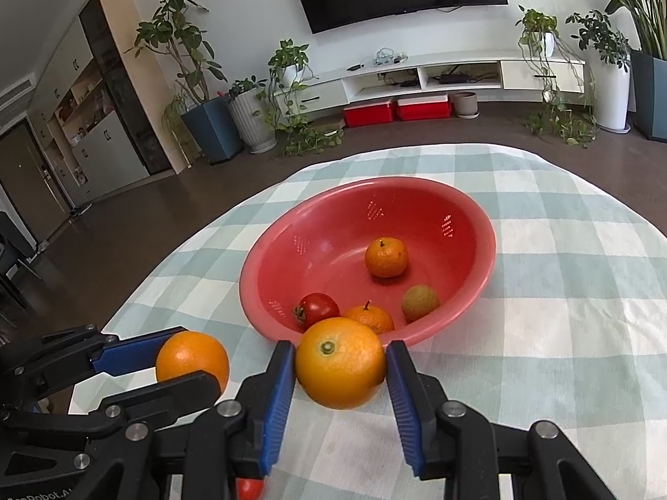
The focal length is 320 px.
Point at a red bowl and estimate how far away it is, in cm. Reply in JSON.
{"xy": [313, 249], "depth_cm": 30.5}
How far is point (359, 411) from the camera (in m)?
0.193
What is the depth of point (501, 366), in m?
0.185
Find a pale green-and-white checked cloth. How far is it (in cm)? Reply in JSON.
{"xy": [593, 329], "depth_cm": 17.5}
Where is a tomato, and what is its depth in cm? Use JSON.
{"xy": [313, 308], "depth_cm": 24.0}
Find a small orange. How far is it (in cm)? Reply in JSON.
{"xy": [385, 256], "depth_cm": 25.9}
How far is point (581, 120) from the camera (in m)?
1.250
